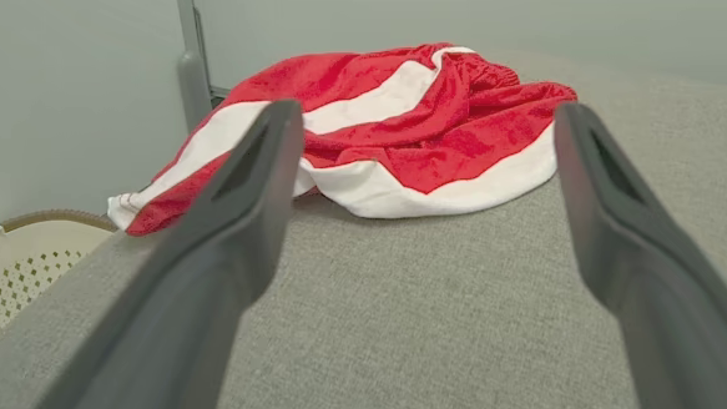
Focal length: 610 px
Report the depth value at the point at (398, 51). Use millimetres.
487 mm
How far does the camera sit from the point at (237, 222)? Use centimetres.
8.1 cm
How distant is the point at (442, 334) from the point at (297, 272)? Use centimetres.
8.7 cm
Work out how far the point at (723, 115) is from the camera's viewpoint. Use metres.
0.441 m
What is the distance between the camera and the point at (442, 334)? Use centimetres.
30.4 cm
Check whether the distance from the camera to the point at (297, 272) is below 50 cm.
yes
